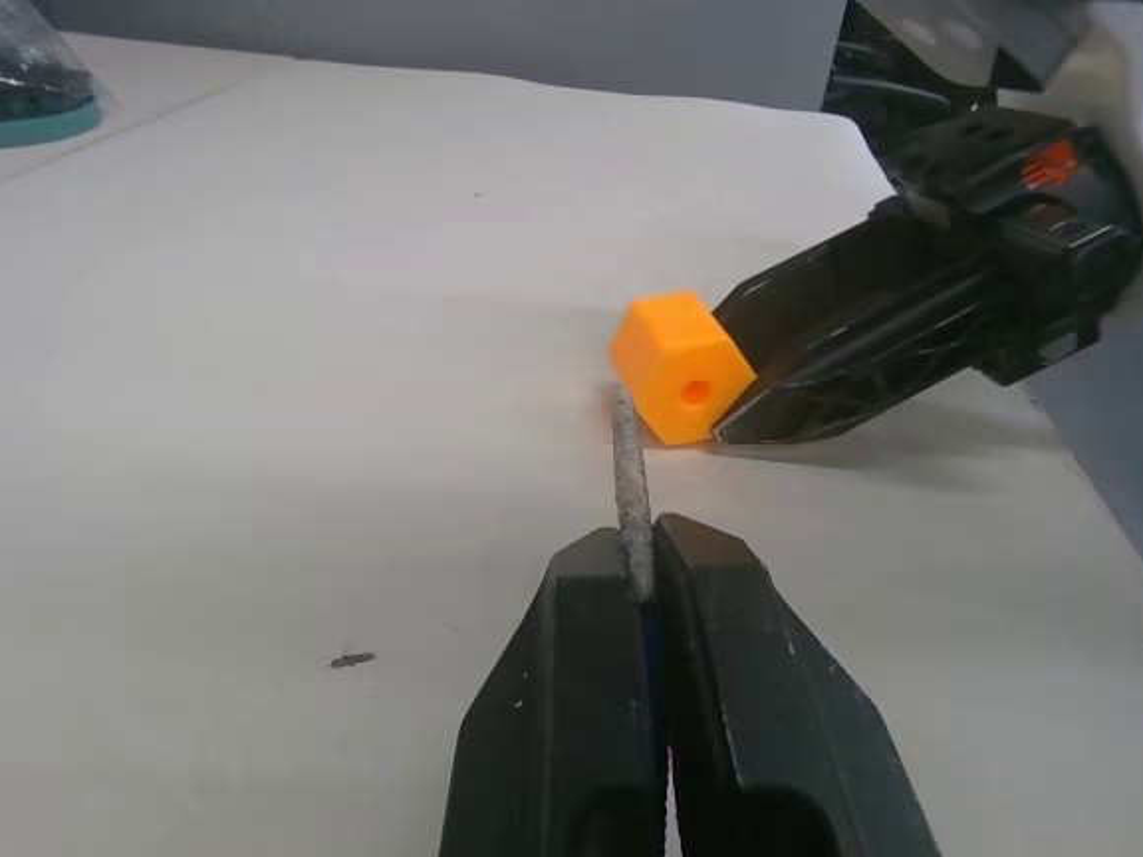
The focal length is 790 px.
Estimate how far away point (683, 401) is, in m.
0.194
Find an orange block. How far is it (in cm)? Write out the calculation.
Location: (681, 367)
Endpoints: (631, 304), (717, 420)
Size in the image = √((717 − 631)² + (420 − 304)²) = 144 px
Actual size ≈ 3.6 cm
Distance from the camera = focal length × actual size ÷ size in the image = 790 × 3.6 ÷ 144 = 19.8 cm
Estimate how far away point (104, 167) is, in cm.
34.7
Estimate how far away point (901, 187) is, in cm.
19.5
